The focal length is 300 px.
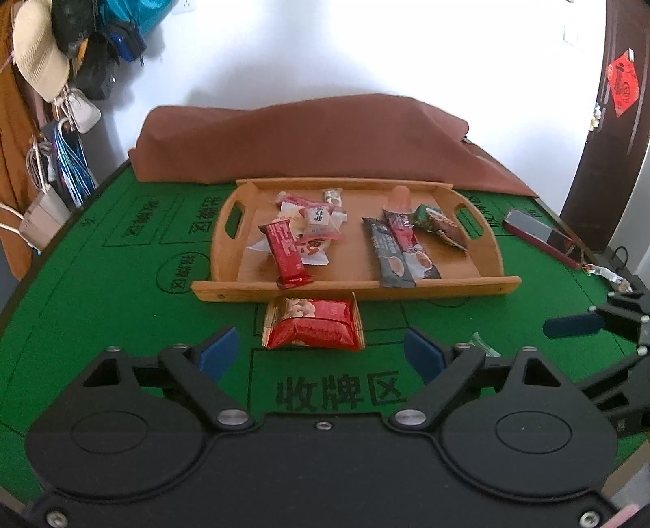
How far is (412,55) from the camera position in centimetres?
80.9

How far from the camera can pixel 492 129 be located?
97.0cm

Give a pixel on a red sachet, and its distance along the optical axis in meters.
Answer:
[410, 244], 0.371 meters

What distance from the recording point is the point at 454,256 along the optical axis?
0.378 m

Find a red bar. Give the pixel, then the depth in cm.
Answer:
(285,254), 31.6 cm

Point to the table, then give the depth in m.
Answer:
(122, 284), 0.332 m

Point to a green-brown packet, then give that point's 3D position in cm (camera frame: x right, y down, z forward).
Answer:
[439,223], at (15.5, -4.4, 38.8)

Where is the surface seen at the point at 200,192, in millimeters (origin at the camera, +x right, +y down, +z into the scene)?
(-228, -118, 518)

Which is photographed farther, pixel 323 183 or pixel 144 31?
pixel 144 31

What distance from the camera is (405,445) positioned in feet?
0.164

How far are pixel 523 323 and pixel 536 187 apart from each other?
119.0cm

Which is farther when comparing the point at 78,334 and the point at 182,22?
the point at 182,22

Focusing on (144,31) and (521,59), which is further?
(521,59)

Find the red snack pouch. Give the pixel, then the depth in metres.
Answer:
(314, 325), 0.262 metres

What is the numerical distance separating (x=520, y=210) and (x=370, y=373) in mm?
474

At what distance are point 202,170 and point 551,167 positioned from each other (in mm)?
1412

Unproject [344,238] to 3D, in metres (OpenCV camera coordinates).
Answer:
(0.027, -0.024, 0.401)

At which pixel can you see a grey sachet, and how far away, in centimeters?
(389, 256), 34.0 centimeters

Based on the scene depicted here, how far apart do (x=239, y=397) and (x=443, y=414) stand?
22.1cm

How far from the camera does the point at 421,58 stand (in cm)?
81.3

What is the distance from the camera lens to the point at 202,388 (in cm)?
6.9

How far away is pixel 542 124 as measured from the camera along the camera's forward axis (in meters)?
0.937

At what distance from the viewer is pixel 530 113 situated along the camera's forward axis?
0.914 metres
